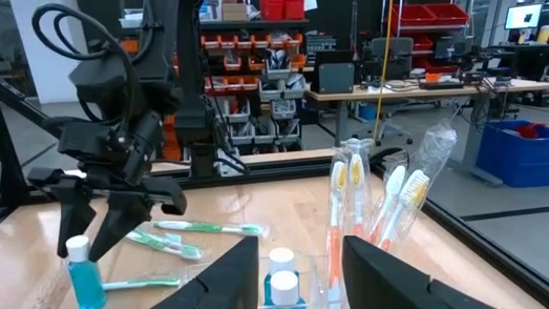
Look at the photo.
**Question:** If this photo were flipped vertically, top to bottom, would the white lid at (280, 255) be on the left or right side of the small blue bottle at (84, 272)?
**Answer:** right

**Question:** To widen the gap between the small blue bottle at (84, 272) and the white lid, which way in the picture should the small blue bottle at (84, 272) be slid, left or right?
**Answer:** left

